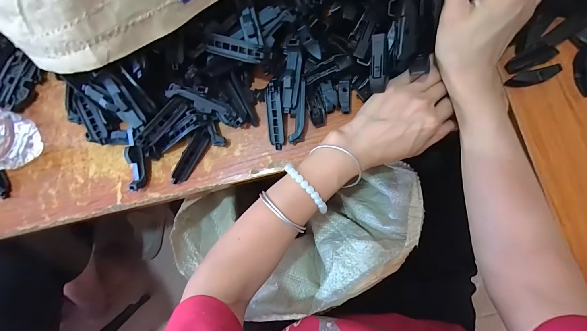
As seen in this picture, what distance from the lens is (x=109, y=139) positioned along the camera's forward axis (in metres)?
0.317

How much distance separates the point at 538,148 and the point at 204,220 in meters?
0.437

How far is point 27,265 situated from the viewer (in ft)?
1.509

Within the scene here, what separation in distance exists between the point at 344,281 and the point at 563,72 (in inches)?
13.53

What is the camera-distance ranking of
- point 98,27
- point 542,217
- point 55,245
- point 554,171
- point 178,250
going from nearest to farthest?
point 98,27 → point 542,217 → point 554,171 → point 178,250 → point 55,245

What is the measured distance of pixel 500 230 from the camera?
25.1 centimetres

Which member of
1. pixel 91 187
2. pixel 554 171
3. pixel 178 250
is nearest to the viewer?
pixel 554 171

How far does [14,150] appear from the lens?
0.321 meters

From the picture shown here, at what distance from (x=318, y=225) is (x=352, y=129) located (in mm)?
197

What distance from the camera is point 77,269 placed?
1.951ft

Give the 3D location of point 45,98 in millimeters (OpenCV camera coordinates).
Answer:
(-318, -85, 341)

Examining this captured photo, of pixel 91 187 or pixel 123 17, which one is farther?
pixel 91 187

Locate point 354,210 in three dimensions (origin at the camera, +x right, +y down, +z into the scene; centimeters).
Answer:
(9.3, 6.8, 41.0)

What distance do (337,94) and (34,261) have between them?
0.589 m

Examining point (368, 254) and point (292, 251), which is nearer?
point (368, 254)

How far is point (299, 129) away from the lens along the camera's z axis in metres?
0.300

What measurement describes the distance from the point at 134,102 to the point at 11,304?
17.79 inches

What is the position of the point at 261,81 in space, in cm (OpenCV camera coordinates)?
(-4.0, -10.2, 33.0)

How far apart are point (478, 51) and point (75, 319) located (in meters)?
1.018

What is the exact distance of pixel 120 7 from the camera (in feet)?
0.696

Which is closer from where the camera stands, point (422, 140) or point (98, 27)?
point (98, 27)

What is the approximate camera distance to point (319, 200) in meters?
0.268

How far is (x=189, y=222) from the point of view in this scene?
1.308ft
